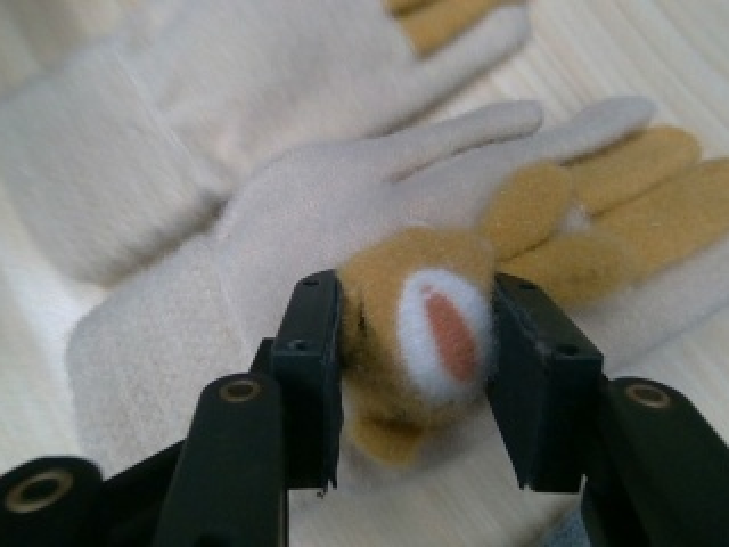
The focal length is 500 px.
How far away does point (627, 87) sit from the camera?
18.6 cm

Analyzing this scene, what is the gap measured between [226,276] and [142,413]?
1.37 inches

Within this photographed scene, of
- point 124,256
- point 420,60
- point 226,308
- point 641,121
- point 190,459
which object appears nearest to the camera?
point 190,459

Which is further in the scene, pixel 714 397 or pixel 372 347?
pixel 714 397

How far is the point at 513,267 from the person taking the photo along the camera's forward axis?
0.092 meters

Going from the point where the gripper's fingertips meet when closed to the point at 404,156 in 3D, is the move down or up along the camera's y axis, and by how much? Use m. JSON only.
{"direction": "up", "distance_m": 0.034}

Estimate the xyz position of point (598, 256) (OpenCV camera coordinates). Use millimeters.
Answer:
(43, -3, 91)

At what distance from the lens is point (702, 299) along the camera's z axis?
0.347 ft

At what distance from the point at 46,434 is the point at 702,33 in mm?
275

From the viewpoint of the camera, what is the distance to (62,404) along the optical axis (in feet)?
0.511

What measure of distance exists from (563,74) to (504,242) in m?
0.127

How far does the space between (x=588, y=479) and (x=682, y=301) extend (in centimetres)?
5.7

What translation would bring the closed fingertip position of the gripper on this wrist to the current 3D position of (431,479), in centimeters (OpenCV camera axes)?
(1.2, 5.7, 3.9)

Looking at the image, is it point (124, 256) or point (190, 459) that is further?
point (124, 256)

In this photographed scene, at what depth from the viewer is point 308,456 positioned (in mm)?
70

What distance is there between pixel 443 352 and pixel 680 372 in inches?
4.92

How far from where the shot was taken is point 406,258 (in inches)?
3.24

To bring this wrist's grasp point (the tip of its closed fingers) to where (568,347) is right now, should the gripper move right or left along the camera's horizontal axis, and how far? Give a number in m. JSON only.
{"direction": "right", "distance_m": 0.020}

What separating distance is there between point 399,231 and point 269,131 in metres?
0.087

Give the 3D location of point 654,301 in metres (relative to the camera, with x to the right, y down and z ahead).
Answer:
(0.060, 0.006, 0.102)

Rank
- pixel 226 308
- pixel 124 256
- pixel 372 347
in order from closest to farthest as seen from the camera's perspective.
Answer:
pixel 372 347 < pixel 226 308 < pixel 124 256

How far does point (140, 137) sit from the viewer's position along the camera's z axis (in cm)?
16.1

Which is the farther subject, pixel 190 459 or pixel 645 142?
pixel 645 142

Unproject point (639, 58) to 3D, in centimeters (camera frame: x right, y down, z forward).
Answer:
(10.6, -8.3, 18.9)

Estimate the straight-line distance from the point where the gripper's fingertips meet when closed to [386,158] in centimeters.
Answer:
3.3

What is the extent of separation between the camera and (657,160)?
0.110m

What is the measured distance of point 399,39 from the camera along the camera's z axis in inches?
6.85
